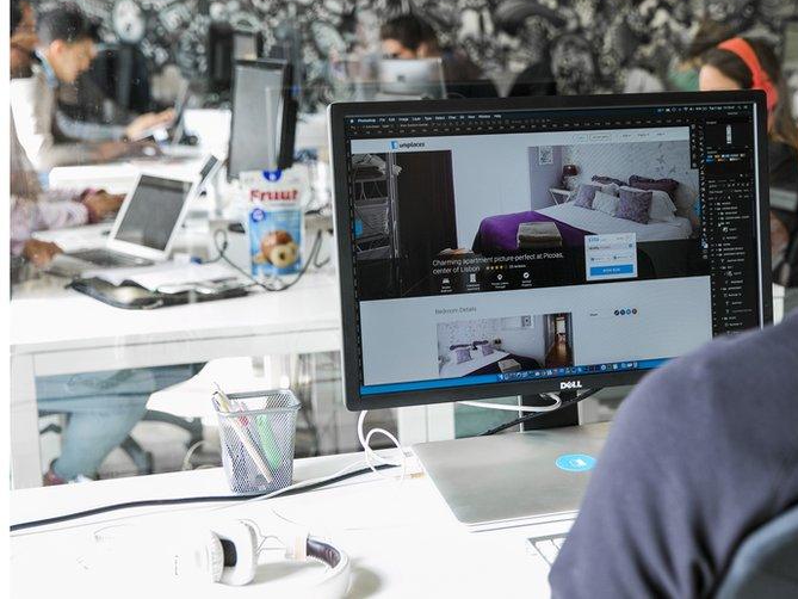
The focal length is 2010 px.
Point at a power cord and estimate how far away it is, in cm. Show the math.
Pixel: (304, 483)
Opposite edges: (8, 531), (600, 388)
Span in pixels = √((600 − 8)² + (531 − 388)²) = 609 px
Real span ≈ 71.5 cm
Distance from the camera = focal length × real span ÷ span in pixels = 2010 × 71.5 ÷ 609 = 236.0 cm
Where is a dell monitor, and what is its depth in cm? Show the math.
Pixel: (544, 241)
Opposite edges: (340, 273), (766, 202)
Span in pixels = √((766 − 340)² + (273 − 202)²) = 432 px
Real span ≈ 49.2 cm
Distance from the camera = focal length × real span ÷ span in pixels = 2010 × 49.2 ÷ 432 = 228.9 cm
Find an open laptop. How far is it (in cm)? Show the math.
Pixel: (141, 224)
Opposite edges: (59, 275), (220, 162)
Span in pixels = √((220 − 59)² + (275 − 162)²) = 197 px
Real span ≈ 35.8 cm
Distance from the camera = focal length × real span ÷ span in pixels = 2010 × 35.8 ÷ 197 = 365.3 cm
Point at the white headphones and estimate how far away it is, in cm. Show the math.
Pixel: (232, 559)
Opposite edges: (98, 542), (351, 570)
Span in pixels = √((351 − 98)² + (570 − 542)²) = 255 px
Real span ≈ 25.7 cm
Distance from the camera = focal length × real span ÷ span in pixels = 2010 × 25.7 ÷ 255 = 202.6 cm
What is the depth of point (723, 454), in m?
1.593
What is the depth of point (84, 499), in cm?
229.7
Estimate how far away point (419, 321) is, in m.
2.278
